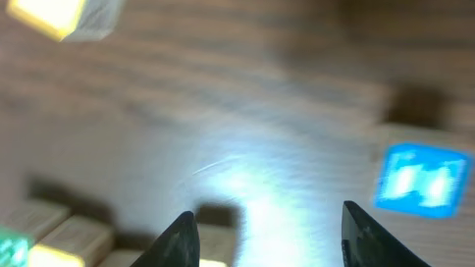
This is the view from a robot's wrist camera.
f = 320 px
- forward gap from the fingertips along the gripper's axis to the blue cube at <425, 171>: 4 centimetres
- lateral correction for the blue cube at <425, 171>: right
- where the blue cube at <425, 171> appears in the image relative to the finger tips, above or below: above
